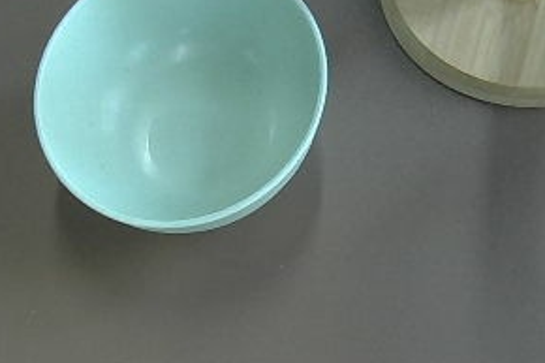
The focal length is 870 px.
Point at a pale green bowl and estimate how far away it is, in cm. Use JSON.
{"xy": [185, 74], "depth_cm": 43.8}
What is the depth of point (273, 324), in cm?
41.7
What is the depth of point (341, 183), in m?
0.426
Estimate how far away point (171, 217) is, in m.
0.415
